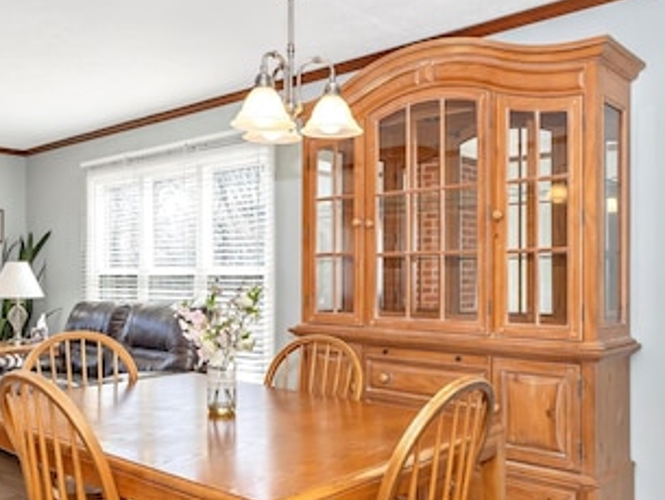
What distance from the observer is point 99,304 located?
17.8ft

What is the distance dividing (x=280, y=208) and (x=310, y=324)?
1.21 meters

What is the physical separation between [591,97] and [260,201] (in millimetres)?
2462

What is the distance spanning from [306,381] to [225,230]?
2.04 metres

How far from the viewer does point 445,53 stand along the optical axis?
3198mm

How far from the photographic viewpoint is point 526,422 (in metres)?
2.90

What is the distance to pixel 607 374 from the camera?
2869 mm

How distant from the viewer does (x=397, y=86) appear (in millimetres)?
3369

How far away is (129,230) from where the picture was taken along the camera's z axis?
5.84 meters

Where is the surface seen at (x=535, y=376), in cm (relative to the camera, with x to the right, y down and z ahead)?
(82, 52, 289)

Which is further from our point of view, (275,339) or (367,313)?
(275,339)

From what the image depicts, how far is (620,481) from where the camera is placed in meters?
2.93

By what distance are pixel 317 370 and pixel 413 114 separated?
1.26m

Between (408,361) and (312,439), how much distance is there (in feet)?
4.42

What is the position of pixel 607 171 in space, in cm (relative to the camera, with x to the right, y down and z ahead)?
(112, -32, 296)

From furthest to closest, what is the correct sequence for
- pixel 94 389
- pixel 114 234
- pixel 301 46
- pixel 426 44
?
pixel 114 234 → pixel 301 46 → pixel 426 44 → pixel 94 389

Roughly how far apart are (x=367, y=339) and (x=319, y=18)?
1595 millimetres

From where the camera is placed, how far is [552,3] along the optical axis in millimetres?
3377

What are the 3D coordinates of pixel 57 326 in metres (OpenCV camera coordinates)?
(-2.54, 0.71, 6.45)

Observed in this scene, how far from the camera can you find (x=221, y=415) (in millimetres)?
2254

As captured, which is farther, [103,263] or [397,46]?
[103,263]

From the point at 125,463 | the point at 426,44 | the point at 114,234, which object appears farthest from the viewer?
the point at 114,234

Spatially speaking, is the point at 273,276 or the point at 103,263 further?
the point at 103,263
